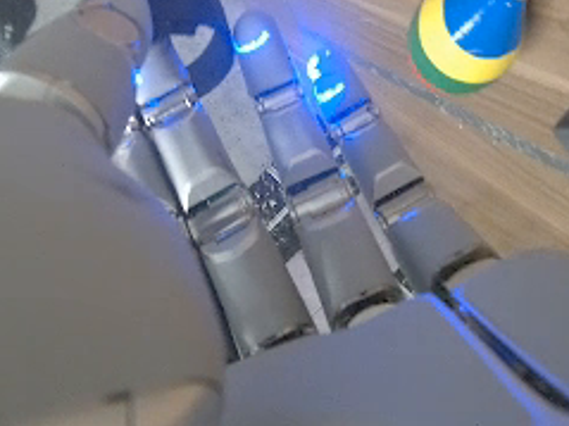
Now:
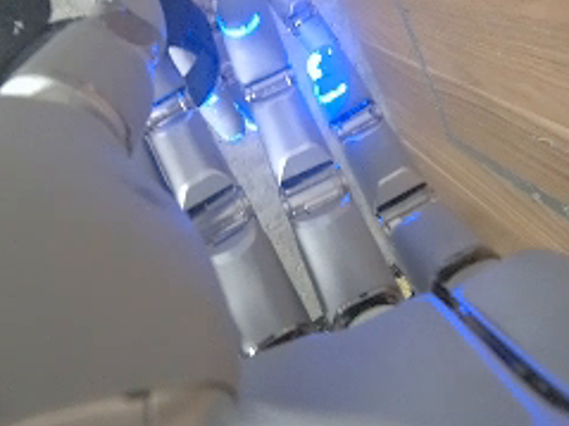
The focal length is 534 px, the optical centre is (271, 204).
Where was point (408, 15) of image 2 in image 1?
out of view
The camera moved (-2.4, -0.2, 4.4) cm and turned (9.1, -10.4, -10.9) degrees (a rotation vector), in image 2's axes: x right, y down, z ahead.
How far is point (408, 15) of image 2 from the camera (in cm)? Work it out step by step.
Same point in image 1: out of view, so can't triangulate
Depth ≈ 54.4 cm
